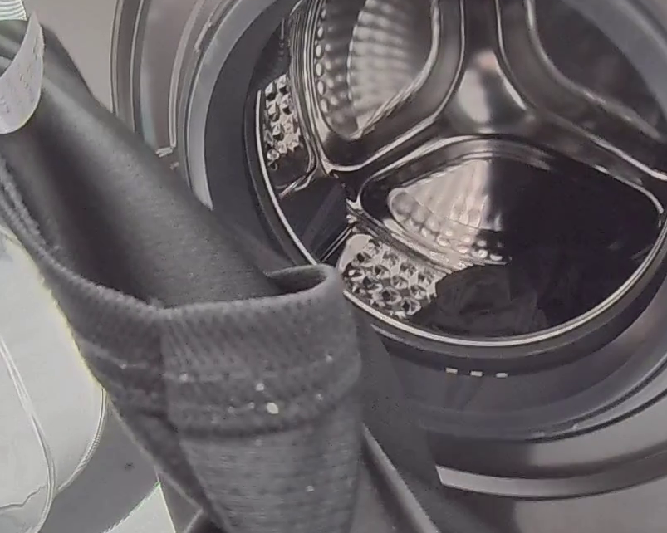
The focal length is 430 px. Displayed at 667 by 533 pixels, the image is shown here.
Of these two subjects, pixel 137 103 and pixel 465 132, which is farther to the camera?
pixel 465 132

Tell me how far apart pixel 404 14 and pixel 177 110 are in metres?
0.302

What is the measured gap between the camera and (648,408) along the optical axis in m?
0.219

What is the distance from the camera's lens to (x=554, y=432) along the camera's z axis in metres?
0.262

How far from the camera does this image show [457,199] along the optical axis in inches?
20.58

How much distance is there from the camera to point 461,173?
506 millimetres

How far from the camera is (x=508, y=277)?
1.414 ft

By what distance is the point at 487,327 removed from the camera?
377mm

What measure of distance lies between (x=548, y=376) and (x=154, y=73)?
33.7 centimetres

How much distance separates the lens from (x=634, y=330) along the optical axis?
0.756ft

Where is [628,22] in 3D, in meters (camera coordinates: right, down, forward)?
(0.111, -0.084, 0.125)

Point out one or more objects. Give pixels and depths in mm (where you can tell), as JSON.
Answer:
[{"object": "band", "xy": [282, 521]}, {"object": "drum", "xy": [480, 174], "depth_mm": 493}]

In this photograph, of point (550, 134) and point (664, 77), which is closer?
point (664, 77)

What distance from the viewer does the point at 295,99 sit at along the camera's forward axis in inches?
21.33

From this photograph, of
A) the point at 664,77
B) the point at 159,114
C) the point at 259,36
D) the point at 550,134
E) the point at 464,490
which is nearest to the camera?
the point at 664,77

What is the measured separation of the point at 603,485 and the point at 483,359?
128 millimetres

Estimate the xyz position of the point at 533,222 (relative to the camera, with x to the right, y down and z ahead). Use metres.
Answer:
(0.236, -0.046, 0.486)

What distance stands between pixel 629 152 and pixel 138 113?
1.565 feet
